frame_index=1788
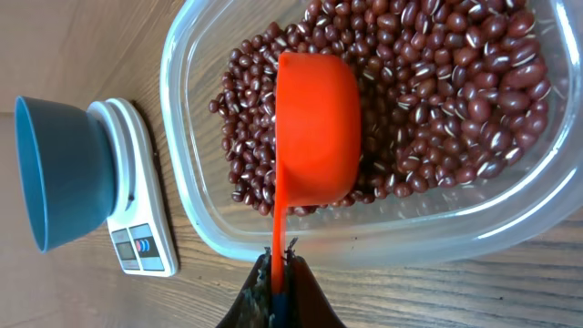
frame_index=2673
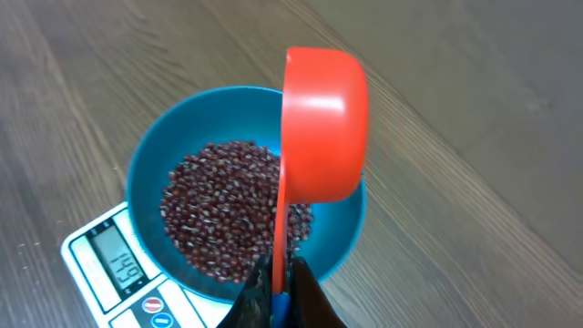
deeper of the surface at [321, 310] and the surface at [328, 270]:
the surface at [328, 270]
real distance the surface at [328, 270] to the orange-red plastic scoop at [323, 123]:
13 cm
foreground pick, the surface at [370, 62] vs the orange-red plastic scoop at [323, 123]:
the orange-red plastic scoop at [323, 123]
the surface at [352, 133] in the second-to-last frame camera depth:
10 cm
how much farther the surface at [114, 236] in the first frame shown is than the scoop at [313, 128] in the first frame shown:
31 cm
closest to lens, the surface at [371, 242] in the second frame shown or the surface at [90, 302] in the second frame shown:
the surface at [90, 302] in the second frame shown
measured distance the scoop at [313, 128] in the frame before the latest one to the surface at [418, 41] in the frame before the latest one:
5 cm
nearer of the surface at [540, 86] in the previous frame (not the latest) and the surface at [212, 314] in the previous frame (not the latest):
the surface at [540, 86] in the previous frame (not the latest)
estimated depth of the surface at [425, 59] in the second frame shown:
39 cm
